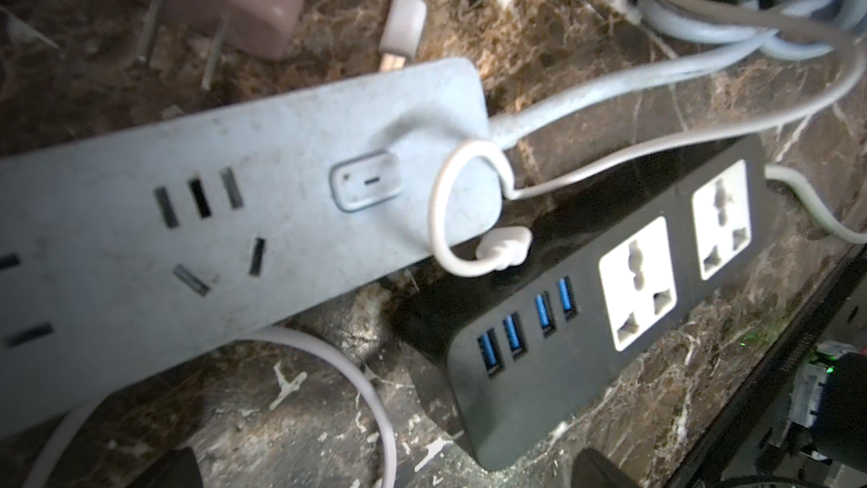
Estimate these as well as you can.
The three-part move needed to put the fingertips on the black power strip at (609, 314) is 7.5 cm to the right, 1.4 cm up and 4.2 cm forward.
